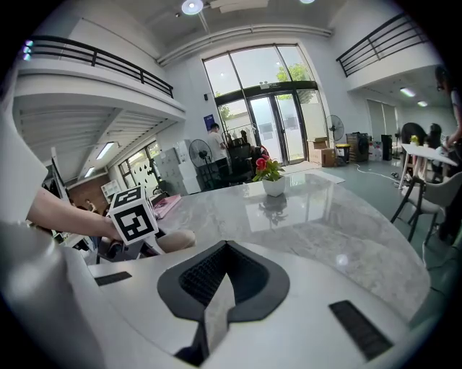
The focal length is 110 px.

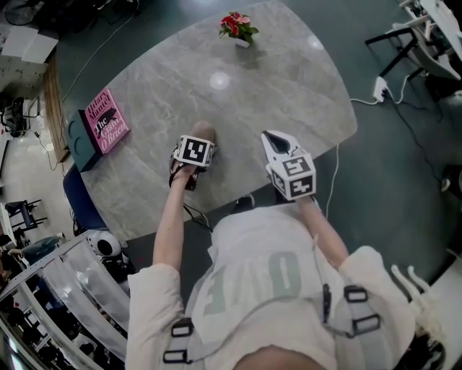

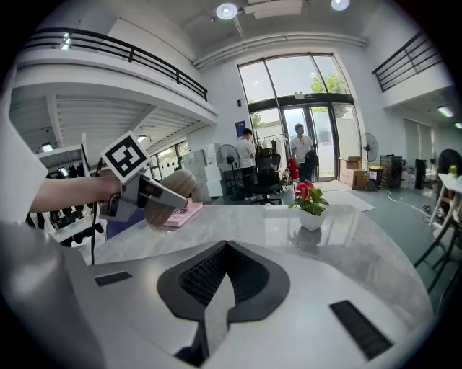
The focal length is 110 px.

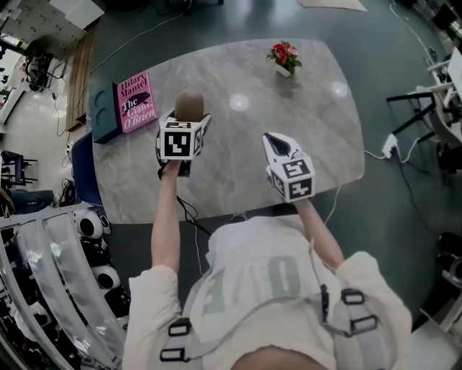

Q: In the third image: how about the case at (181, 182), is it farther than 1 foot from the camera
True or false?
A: false
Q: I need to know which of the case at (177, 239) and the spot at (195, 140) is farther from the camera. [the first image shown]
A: Probably the spot at (195, 140).
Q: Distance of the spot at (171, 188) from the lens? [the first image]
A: 11.3 feet or so.
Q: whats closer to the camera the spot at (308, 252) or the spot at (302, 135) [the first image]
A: The spot at (308, 252) is nearer the lens.
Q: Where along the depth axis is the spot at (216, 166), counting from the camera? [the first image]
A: 9.9 feet, roughly.
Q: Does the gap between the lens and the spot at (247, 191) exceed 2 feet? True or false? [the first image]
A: false
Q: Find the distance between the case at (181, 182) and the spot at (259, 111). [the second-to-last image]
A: Straight line: 12.1 feet.
